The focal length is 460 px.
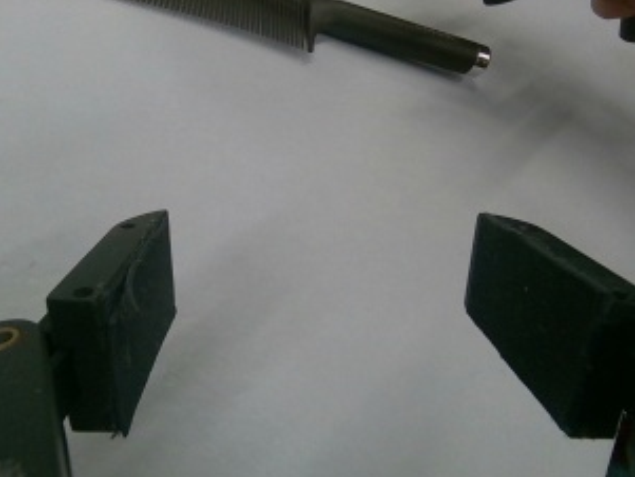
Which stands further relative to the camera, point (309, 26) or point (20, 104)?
point (309, 26)

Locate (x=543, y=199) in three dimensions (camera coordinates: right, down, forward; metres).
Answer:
(0.123, -0.021, 0.263)

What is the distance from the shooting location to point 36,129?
0.498ft

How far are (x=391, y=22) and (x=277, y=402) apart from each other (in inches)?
8.50

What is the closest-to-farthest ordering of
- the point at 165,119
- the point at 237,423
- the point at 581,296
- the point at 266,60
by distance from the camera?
the point at 581,296 → the point at 237,423 → the point at 165,119 → the point at 266,60

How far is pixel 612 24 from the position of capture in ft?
1.515

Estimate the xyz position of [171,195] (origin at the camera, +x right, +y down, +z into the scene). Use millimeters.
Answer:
(-53, -16, 163)

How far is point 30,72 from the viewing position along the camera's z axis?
162 millimetres

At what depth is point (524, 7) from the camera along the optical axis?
0.395 meters

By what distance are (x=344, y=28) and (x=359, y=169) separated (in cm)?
9.4

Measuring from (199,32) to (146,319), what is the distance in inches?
7.01

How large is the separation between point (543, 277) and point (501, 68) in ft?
0.918

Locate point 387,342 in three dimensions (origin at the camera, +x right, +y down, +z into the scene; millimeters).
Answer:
(25, 38, 171)

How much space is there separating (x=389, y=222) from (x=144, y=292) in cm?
14.0

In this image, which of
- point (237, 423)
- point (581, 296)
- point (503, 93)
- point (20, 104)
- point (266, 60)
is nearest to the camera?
point (581, 296)

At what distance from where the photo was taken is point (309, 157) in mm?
203

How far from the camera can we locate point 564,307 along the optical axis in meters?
0.082

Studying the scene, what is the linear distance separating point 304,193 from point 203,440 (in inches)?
4.06

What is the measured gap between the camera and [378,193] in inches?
8.29

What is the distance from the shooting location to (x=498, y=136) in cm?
27.8

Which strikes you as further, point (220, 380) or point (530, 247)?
point (220, 380)

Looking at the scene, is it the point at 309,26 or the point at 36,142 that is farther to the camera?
the point at 309,26

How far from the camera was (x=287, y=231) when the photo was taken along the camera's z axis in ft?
0.581
